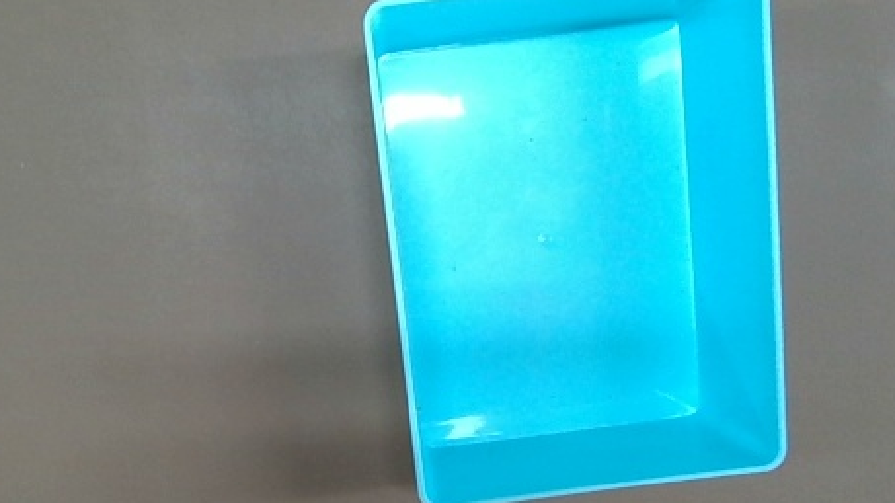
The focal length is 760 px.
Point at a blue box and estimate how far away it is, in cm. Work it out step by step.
Location: (578, 125)
Opposite edges: (392, 255), (776, 210)
Size in the image = √((776 - 392)² + (255 - 210)²) = 387 px
True size ≈ 25.4 cm
Distance from the camera = focal length × true size / size in the image = 760 × 25.4 / 387 = 49.9 cm
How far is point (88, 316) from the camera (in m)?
0.57
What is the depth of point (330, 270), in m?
0.56
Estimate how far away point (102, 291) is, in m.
0.56
